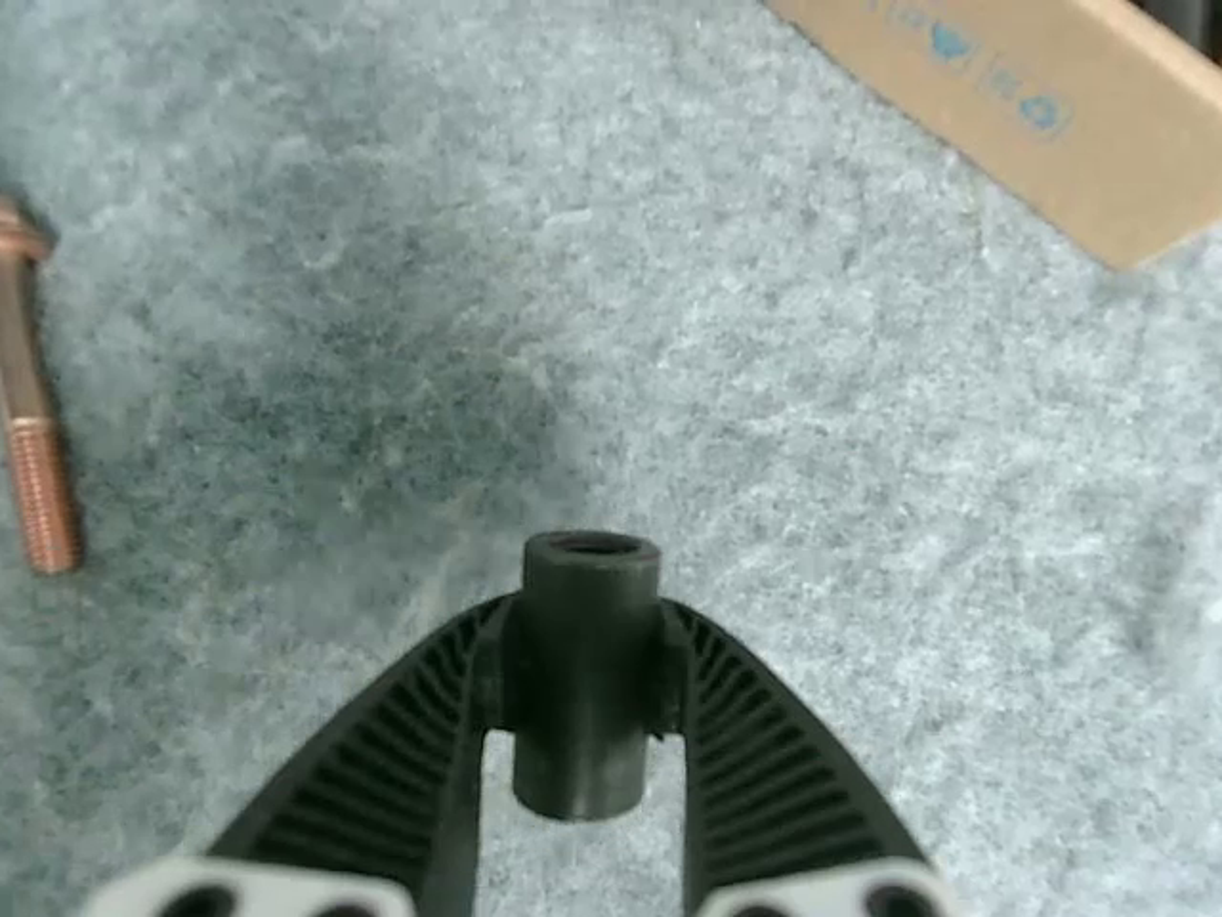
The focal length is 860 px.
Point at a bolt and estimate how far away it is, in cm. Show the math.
Location: (35, 409)
Opposite edges: (13, 200), (51, 572)
Apparent size = √((51 − 13)² + (572 − 200)²) = 374 px
Physical size ≈ 7.7 cm
Depth = focal length × physical size / apparent size = 860 × 7.7 / 374 = 17.7 cm
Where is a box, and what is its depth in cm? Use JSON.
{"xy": [1032, 98], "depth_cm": 16.7}
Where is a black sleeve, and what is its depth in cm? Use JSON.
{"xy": [589, 694], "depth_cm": 11.2}
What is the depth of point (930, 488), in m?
0.18
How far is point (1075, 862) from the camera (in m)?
0.17
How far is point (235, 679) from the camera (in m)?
0.17
